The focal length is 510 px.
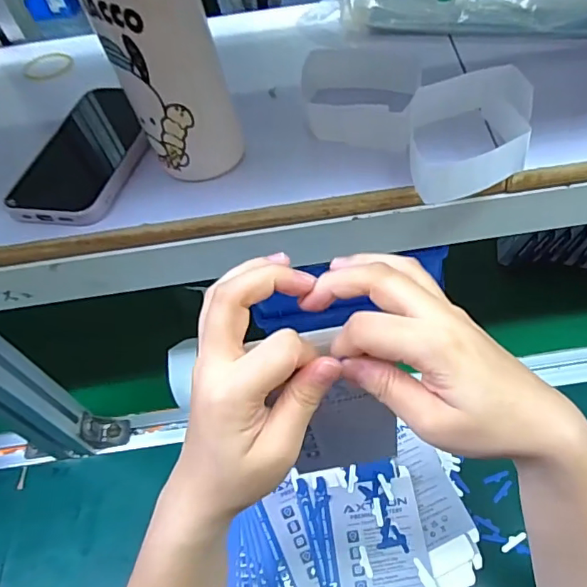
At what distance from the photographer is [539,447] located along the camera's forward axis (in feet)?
0.743

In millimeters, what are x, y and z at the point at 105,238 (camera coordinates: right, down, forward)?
(-124, -33, 387)

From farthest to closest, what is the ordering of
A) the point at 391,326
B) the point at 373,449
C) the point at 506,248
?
the point at 506,248 > the point at 373,449 > the point at 391,326

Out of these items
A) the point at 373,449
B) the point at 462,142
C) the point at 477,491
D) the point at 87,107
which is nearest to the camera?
the point at 373,449

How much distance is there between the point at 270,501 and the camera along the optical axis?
423 millimetres

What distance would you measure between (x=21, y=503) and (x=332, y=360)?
42.4cm

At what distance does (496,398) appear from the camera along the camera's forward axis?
0.226 meters

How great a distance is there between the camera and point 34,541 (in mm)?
488

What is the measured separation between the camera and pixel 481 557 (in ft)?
1.248

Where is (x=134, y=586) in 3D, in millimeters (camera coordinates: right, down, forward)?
(-96, 178, 299)

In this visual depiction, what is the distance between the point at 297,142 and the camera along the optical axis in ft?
1.426

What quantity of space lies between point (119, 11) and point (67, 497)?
1.364 feet

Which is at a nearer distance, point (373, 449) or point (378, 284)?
point (378, 284)

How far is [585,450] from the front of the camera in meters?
0.231

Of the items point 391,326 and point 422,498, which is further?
point 422,498

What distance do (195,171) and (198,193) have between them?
15 millimetres

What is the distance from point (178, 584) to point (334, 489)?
0.577 feet

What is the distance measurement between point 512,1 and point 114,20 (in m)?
0.350

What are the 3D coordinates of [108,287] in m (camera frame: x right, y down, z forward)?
(-0.136, 0.000, 0.422)

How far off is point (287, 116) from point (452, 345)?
28.7cm

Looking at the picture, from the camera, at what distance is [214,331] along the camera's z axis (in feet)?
0.857

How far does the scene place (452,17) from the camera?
485 millimetres

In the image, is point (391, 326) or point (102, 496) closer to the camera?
point (391, 326)
